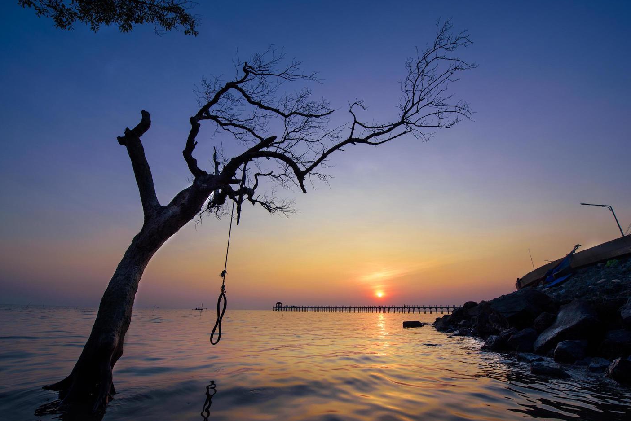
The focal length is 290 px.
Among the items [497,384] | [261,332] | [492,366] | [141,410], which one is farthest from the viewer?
[261,332]

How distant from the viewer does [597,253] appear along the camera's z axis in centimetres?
1766

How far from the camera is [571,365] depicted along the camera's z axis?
23.2 feet

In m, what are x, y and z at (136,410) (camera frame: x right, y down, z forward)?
(-2.16, 2.42, 3.48)

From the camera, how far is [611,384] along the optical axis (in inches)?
203

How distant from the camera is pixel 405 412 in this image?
3600 mm

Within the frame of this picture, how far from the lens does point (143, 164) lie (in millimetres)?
5452

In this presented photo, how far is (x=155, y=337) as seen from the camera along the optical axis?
12846mm

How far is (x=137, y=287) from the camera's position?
15.3ft

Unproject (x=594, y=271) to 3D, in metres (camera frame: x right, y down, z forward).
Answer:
(15.89, 3.47, 16.61)

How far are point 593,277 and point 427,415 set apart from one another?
57.5 ft

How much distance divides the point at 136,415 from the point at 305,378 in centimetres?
281

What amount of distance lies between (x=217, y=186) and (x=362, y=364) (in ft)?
17.2

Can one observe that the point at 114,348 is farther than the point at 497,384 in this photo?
No

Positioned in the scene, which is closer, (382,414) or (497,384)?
(382,414)

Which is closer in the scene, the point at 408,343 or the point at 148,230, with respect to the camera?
the point at 148,230

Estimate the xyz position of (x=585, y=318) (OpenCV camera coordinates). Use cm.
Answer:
(747, 300, 806)

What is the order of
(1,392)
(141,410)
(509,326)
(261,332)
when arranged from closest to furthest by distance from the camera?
(141,410)
(1,392)
(509,326)
(261,332)

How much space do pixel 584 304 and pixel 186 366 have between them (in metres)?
11.0

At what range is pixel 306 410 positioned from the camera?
362 centimetres

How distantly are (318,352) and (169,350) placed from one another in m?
4.57

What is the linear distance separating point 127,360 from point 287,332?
1130cm

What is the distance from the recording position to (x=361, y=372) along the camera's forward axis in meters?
5.92
